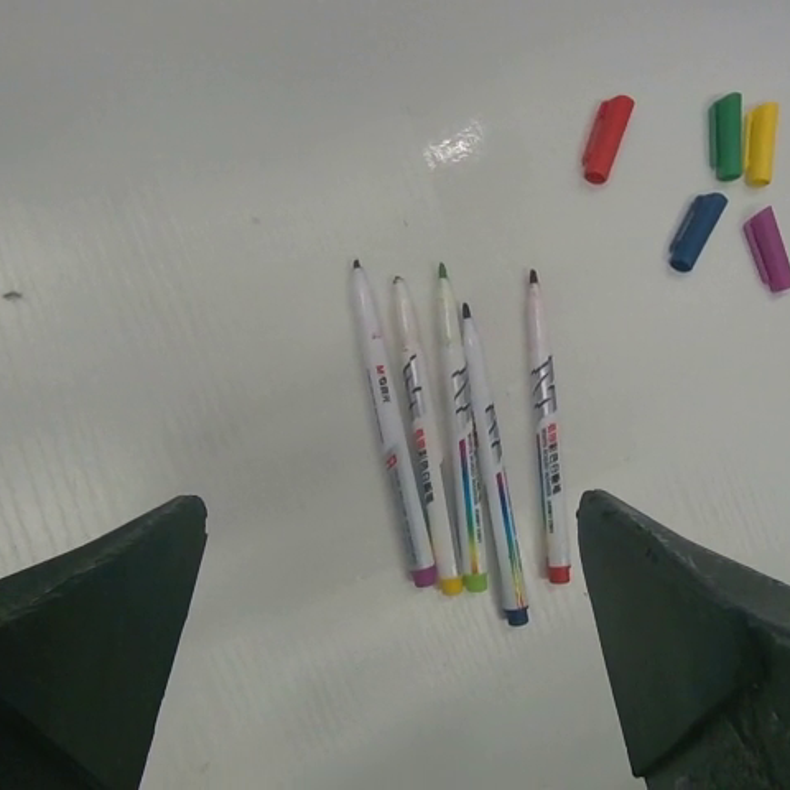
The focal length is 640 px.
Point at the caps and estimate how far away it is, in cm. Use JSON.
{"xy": [726, 116], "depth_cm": 31.1}
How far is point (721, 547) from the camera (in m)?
0.304
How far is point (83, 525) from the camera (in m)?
0.224
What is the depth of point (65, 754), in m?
0.088
